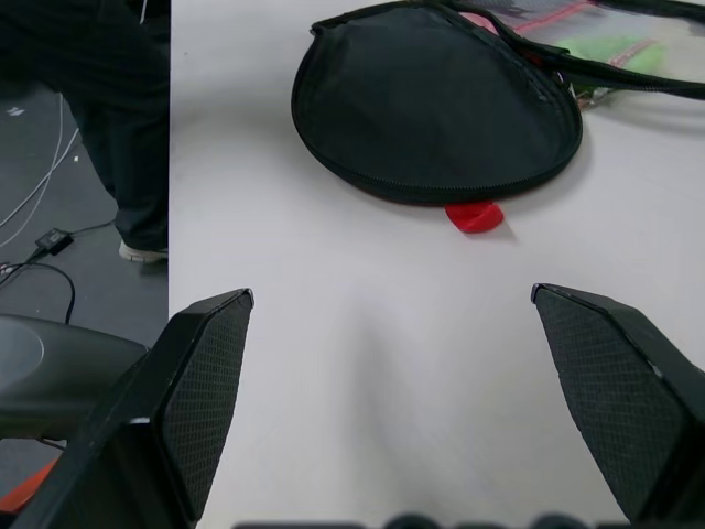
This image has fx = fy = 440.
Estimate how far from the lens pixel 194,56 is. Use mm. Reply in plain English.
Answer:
Looks like 353mm.
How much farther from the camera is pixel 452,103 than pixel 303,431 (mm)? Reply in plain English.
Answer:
118mm.
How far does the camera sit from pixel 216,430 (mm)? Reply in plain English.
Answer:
Roughly 77mm.
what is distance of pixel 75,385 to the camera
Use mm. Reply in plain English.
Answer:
The camera is 349mm from pixel 75,385.
